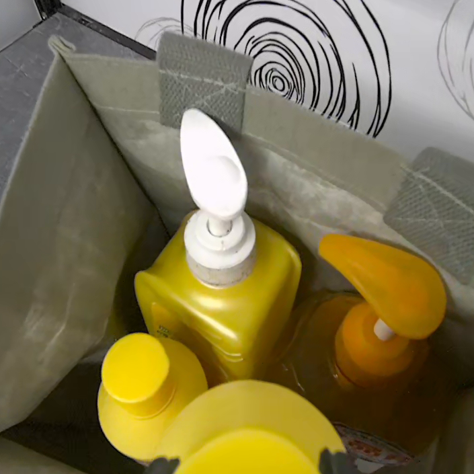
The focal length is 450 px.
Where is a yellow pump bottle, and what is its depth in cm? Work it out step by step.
Position in the image: (217, 287)
Edges: (173, 238), (299, 276)
Apparent size = sqrt((299 - 173)^2 + (276 - 238)^2) = 132 px
True size ≈ 7.1 cm
Depth = focal length * true size / apparent size = 450 * 7.1 / 132 = 24.2 cm
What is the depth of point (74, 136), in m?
0.212
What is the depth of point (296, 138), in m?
0.190
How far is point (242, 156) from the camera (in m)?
0.212
